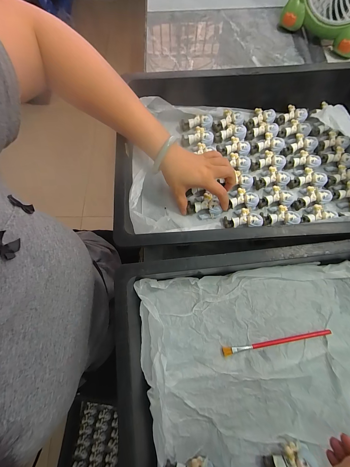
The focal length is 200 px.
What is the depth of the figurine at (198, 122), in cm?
40.0
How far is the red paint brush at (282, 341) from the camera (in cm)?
29.7
